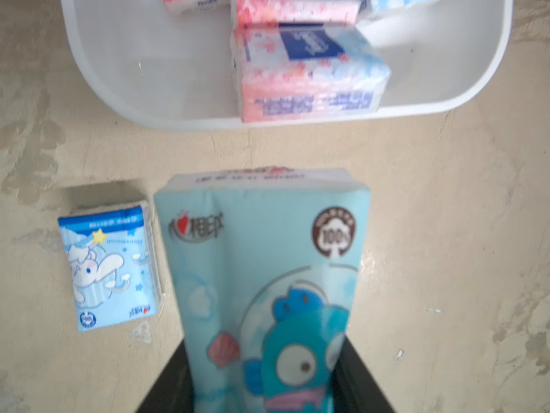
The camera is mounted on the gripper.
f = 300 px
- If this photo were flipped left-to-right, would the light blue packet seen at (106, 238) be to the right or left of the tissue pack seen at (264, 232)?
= right
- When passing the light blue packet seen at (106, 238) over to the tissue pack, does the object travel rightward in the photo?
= yes
